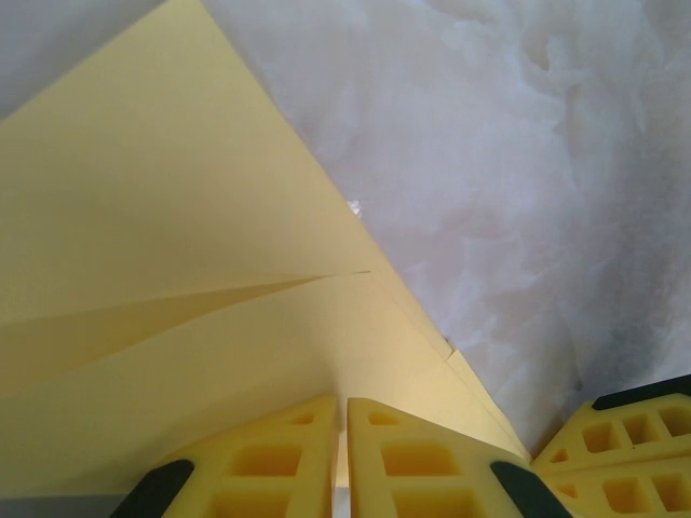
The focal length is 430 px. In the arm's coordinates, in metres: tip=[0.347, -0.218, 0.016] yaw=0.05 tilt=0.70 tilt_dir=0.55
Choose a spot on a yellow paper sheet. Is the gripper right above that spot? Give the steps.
Yellow paper sheet: pixel (162, 191)
Where the gripper would land: (335, 413)
Gap right in the picture ~ -0.035 m
Gap up in the picture ~ 0.049 m
Picture right, in the arm's axes = (cos(yaw), sin(yaw)) = (cos(0.05), sin(0.05)) = (0.999, 0.050)
Picture up, in the arm's axes = (-sin(yaw), cos(yaw)) = (-0.050, 0.999)
Move = gap right * picture right + gap up * picture up = -0.035 * (0.999, 0.050) + 0.049 * (-0.050, 0.999) = (-0.037, 0.047) m
Goal = tip + move = (0.347, -0.218) + (-0.037, 0.047) = (0.310, -0.171) m
Length of the move = sqrt((-0.037)**2 + 0.047**2) = 0.060 m
Lined up (within 0.02 m)? 0.060 >= 0.02, so no
